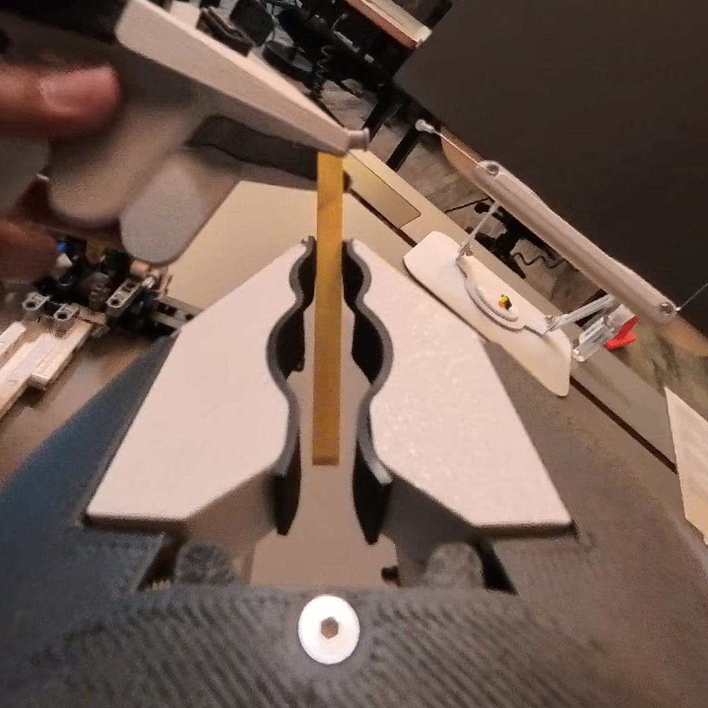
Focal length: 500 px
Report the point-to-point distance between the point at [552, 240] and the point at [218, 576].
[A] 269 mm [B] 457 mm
B
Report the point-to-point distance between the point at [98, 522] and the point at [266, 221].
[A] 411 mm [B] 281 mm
A
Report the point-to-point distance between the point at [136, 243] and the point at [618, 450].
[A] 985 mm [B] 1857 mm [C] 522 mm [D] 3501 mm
C
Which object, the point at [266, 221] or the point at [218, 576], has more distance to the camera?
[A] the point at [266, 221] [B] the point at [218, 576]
A
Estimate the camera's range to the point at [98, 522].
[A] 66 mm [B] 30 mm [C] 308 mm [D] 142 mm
A
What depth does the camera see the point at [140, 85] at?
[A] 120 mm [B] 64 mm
A
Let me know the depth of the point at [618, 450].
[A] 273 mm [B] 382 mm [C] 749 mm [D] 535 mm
D
